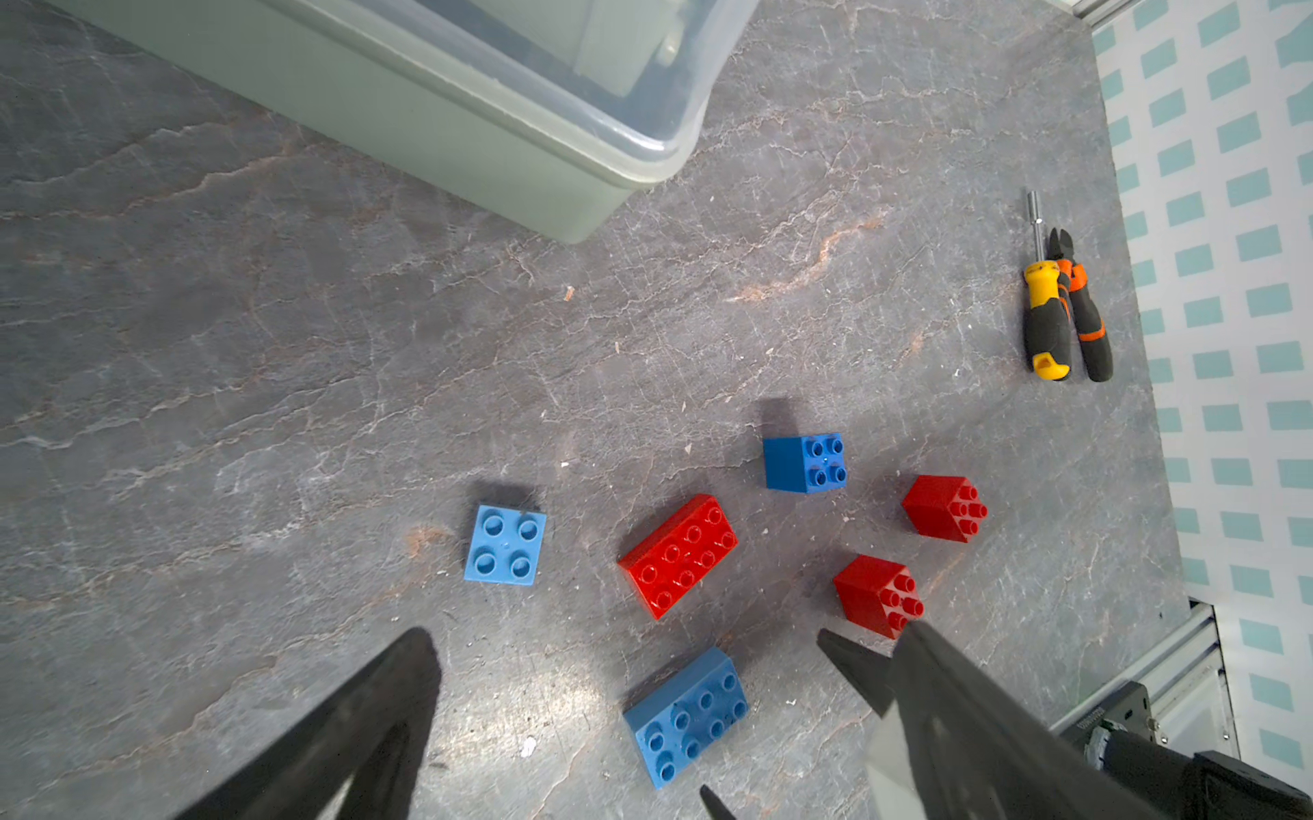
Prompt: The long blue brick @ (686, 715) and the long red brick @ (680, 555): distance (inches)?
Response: 3.0

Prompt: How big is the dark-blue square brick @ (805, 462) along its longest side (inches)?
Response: 1.9

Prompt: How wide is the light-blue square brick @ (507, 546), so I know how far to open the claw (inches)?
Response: 1.2

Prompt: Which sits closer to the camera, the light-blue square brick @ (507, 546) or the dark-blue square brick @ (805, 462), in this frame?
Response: light-blue square brick

